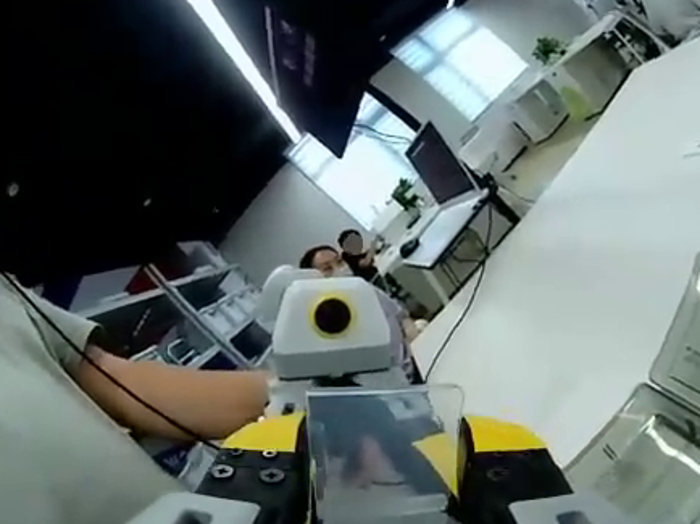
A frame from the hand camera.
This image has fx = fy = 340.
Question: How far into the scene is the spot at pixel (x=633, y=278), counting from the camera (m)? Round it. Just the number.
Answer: 0.31

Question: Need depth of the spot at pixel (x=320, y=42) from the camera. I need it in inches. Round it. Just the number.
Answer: 27

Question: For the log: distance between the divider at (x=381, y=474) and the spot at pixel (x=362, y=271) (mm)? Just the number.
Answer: 3056

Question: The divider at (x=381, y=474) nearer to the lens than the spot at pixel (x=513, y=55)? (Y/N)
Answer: Y.

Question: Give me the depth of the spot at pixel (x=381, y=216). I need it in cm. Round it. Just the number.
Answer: 293

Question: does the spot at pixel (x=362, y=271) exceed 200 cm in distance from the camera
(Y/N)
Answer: Y.

